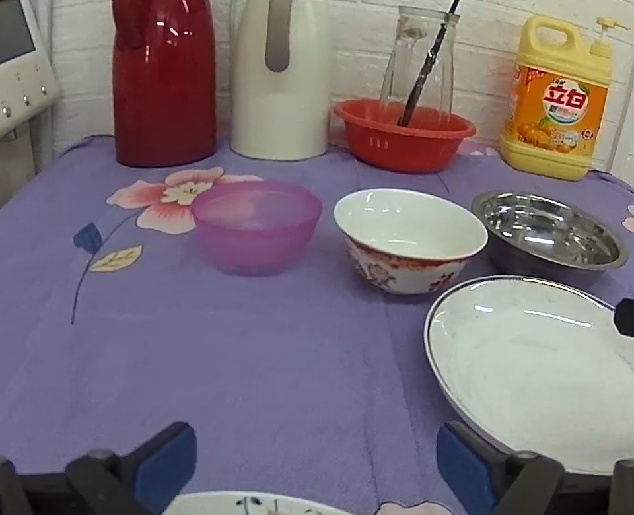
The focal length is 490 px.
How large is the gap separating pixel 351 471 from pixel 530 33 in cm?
63.3

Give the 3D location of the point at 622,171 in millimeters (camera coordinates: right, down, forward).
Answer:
(568, -176, 790)

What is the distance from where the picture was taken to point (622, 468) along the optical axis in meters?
0.08

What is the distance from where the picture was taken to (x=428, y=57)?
0.56m

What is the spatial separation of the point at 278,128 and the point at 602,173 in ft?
1.73

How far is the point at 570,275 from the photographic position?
13.58 inches

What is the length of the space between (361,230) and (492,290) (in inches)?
4.44

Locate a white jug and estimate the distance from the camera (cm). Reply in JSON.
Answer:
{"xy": [280, 63], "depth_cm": 52.2}

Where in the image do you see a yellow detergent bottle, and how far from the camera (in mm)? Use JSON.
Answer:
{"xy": [557, 100], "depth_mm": 617}

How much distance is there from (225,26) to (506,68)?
435 millimetres

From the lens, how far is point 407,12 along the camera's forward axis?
0.53m

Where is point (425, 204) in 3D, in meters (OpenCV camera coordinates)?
(0.089, -0.045, 0.397)

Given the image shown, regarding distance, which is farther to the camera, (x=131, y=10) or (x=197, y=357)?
(x=131, y=10)

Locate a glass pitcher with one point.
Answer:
(415, 61)

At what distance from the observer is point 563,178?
67.0cm

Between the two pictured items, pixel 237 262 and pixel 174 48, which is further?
pixel 174 48

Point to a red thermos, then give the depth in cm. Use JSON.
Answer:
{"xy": [162, 46], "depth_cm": 53.0}

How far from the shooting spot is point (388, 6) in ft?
2.16

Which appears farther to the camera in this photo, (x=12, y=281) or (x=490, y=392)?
(x=12, y=281)

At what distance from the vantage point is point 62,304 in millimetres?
320

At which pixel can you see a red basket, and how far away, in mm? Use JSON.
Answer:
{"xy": [402, 135], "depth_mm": 565}

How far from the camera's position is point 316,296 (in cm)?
35.1
